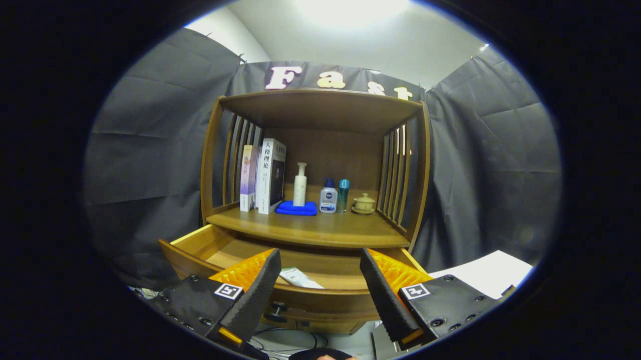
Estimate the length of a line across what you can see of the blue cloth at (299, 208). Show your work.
Actual size ≈ 13.1 cm
Opposite edges: (278, 207), (316, 209)
Apparent size = √((316 - 278)² + (209 - 207)²) = 38 px
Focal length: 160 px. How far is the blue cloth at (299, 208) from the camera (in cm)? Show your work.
Distance from the camera = focal length · actual size / apparent size = 160 · 13.1 / 38 = 55.2 cm
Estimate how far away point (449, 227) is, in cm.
78.4
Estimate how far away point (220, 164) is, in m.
0.85
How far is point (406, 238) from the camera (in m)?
0.35
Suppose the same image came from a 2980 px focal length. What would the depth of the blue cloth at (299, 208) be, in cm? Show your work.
Distance from the camera = focal length · actual size / apparent size = 2980 · 13.1 / 38 = 1027.3 cm
